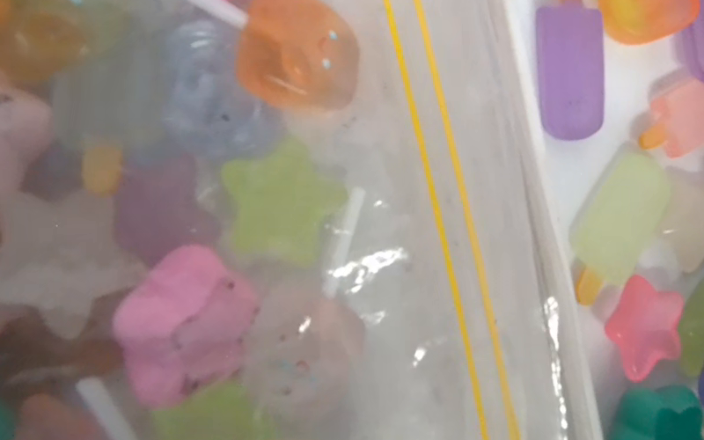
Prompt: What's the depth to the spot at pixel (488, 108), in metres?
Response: 0.125 m

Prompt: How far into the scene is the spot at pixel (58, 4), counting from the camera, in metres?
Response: 0.095 m

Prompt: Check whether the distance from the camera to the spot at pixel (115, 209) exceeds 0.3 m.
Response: nope

